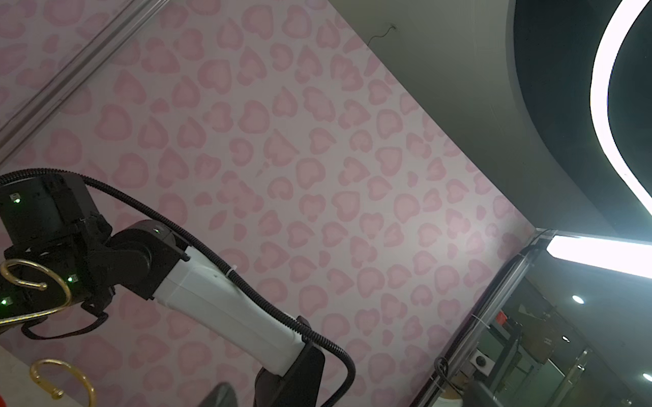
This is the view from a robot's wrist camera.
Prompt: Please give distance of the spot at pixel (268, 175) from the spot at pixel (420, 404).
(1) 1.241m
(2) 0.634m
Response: 2

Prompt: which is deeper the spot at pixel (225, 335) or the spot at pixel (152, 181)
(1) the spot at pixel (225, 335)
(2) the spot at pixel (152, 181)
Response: 2

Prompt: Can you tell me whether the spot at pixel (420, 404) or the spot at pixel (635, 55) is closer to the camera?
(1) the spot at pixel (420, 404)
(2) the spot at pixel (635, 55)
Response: 1

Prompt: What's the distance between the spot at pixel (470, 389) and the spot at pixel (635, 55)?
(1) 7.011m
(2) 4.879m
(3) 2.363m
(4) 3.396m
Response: 3

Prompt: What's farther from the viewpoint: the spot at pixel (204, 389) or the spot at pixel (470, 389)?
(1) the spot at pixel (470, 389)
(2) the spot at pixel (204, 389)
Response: 2

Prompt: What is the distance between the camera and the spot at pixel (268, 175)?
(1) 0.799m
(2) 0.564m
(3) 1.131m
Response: 1

